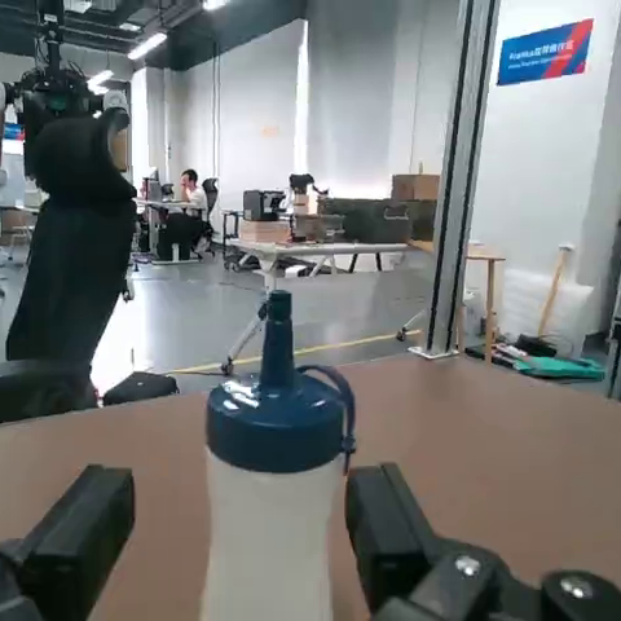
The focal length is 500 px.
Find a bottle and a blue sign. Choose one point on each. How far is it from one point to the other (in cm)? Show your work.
Bottle: pixel (278, 436), depth ≈ 17.0 cm
Blue sign: pixel (554, 52), depth ≈ 310.4 cm
Offset across the image ≈ 242.9 cm
Depth offset = 310.4 - 17.0 = 293.4 cm
Distance = √(offset across the image² + depth offset²) = √(242.9² + 293.4²) = 380.9 cm
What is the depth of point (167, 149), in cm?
609.3
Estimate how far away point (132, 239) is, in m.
1.08
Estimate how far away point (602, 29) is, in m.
2.89
